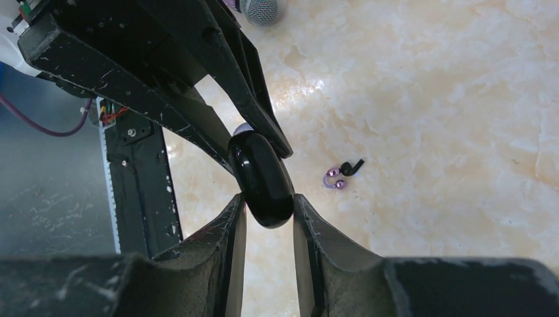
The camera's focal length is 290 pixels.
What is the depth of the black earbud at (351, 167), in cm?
35.9
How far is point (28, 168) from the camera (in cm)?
56.3
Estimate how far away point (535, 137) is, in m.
0.303
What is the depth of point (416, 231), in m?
0.330
